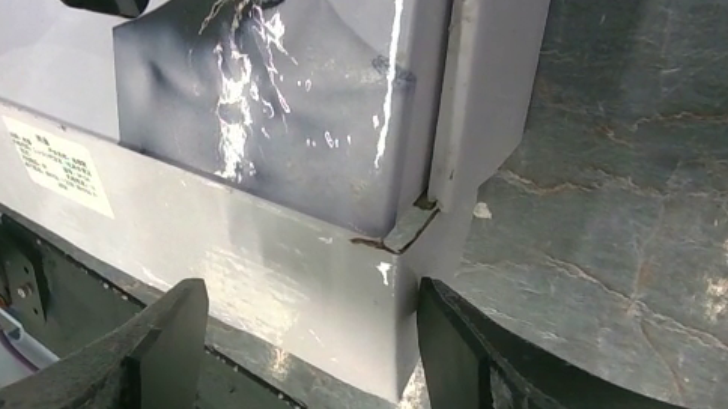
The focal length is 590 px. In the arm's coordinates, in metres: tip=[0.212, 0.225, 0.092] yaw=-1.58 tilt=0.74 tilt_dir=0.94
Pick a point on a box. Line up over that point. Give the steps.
Box: pixel (239, 68)
Going straight down, the gripper lands at: (313, 289)
Gap right in the image ≈ -0.020 m
Gap up in the image ≈ 0.054 m
Image right, in the arm's axes = (cos(yaw), sin(yaw)) = (cos(-1.58), sin(-1.58)) = (-0.009, -1.000)
Image up, in the arm's axes = (-sin(yaw), cos(yaw)) = (1.000, -0.009)
Move = gap right · image right + gap up · image up = -0.020 · (-0.009, -1.000) + 0.054 · (1.000, -0.009) = (0.054, 0.020) m
Goal = tip + move = (0.212, 0.225) + (0.054, 0.020) = (0.266, 0.245) m
Distance to move = √(0.054² + 0.020²) = 0.058 m
Already lined up (within 0.02 m)? 0.058 ≥ 0.02, so no
